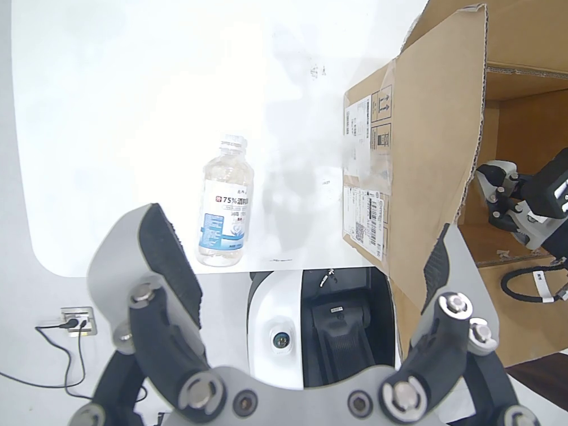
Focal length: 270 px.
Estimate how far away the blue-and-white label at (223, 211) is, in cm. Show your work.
Physical size ~ 8.9 cm
Edge pixels: (220, 250), (227, 183)
Size in the image = sqrt((227 - 220)**2 + (250 - 183)**2) = 67 px
Depth = focal length * physical size / size in the image = 270 * 8.9 / 67 = 35.9 cm
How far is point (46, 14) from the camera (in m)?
0.312
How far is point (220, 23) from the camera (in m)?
0.361
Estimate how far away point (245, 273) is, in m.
1.073
